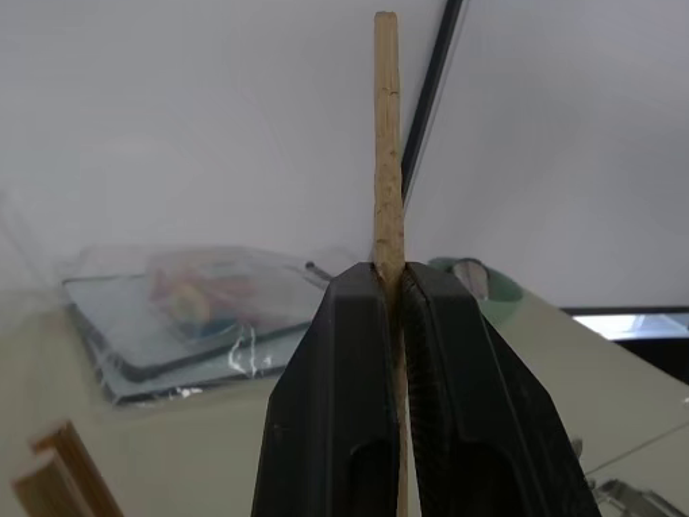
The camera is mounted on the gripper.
Question: Depth to the surface at column 228, row 304, please. In centimetres, please. A rough figure will do.
Answer: 52 cm

Question: depth from camera for the surface at column 157, row 270
In centimetres, please. A rough figure will do.
Answer: 56 cm

Question: The surface at column 333, row 324 or the surface at column 392, row 115: which one is nearer the camera?
Answer: The surface at column 333, row 324

Question: Quick one: the surface at column 57, row 304 or the surface at column 503, row 350, which is farther out from the camera?
Answer: The surface at column 57, row 304

